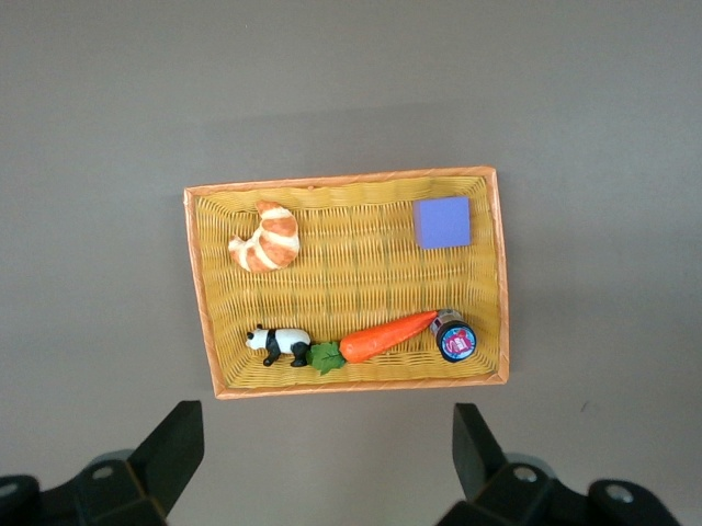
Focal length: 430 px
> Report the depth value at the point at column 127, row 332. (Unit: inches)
Roughly 24.8 in.
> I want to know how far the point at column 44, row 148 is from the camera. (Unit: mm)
Somewhere near 595 mm.
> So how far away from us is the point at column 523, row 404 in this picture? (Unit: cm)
I'd say 63.1 cm.
